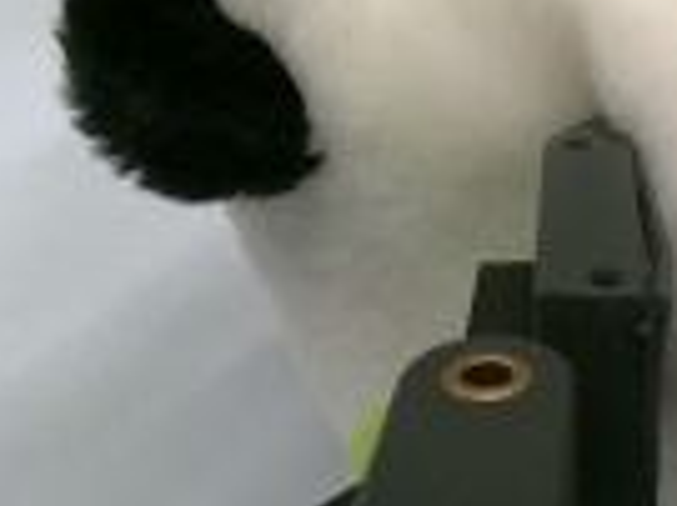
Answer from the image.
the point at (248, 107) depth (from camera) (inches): 5.2
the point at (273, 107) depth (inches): 5.3
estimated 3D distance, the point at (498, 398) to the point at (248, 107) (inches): 2.8
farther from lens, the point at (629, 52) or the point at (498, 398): point at (629, 52)
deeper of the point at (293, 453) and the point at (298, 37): point at (293, 453)
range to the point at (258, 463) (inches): 7.9
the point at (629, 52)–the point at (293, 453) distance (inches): 4.5
